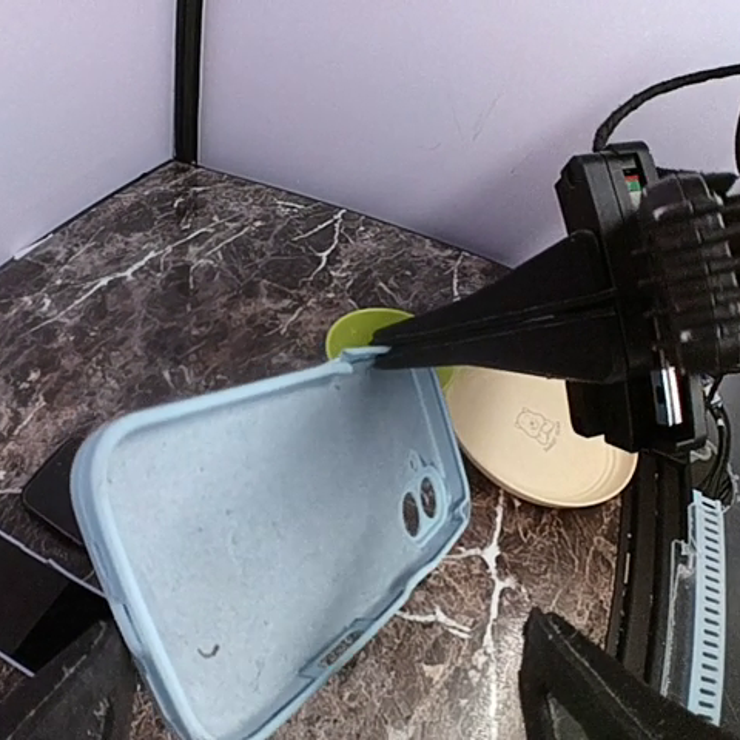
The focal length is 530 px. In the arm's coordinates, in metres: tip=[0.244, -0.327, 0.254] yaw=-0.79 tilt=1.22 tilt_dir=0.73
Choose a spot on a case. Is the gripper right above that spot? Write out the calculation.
Case: pixel (261, 520)
Going straight down, the gripper lands at: (310, 689)
Offset right in the picture ≈ -0.014 m
Offset up in the picture ≈ 0.034 m
Picture right, in the arm's axes = (cos(yaw), sin(yaw)) = (cos(-0.79), sin(-0.79)) = (0.704, -0.710)
Picture up, in the arm's axes = (-sin(yaw), cos(yaw)) = (0.710, 0.704)
Move = offset right × picture right + offset up × picture up = -0.014 × (0.704, -0.710) + 0.034 × (0.710, 0.704) = (0.014, 0.034) m
Target = tip + move = (0.244, -0.327) + (0.014, 0.034) = (0.258, -0.293) m
Distance to move = √(0.014² + 0.034²) = 0.037 m
Lined up (within 0.02 m)? 0.037 ≥ 0.02, so no
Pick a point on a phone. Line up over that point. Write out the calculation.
Phone: pixel (17, 605)
Going straight down, the gripper lands at: (310, 689)
Offset right in the picture ≈ -0.176 m
Offset up in the picture ≈ 0.071 m
Picture right, in the arm's axes = (cos(yaw), sin(yaw)) = (cos(-0.79), sin(-0.79)) = (0.704, -0.710)
Picture up, in the arm's axes = (-sin(yaw), cos(yaw)) = (0.710, 0.704)
Move = offset right × picture right + offset up × picture up = -0.176 × (0.704, -0.710) + 0.071 × (0.710, 0.704) = (-0.073, 0.175) m
Target = tip + move = (0.244, -0.327) + (-0.073, 0.175) = (0.171, -0.152) m
Distance to move = √((-0.073)² + 0.175²) = 0.190 m
Lined up to begin with (within 0.02 m)? 0.190 ≥ 0.02, so no
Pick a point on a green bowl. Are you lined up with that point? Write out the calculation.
Green bowl: pixel (353, 330)
Going straight down, the gripper lands at: (310, 689)
Offset right in the picture ≈ 0.054 m
Offset up in the picture ≈ 0.334 m
Picture right, in the arm's axes = (cos(yaw), sin(yaw)) = (cos(-0.79), sin(-0.79)) = (0.704, -0.710)
Picture up, in the arm's axes = (-sin(yaw), cos(yaw)) = (0.710, 0.704)
Move = offset right × picture right + offset up × picture up = 0.054 × (0.704, -0.710) + 0.334 × (0.710, 0.704) = (0.275, 0.197) m
Target = tip + move = (0.244, -0.327) + (0.275, 0.197) = (0.519, -0.130) m
Distance to move = √(0.275² + 0.197²) = 0.338 m
Lined up (within 0.02 m)? 0.338 ≥ 0.02, so no
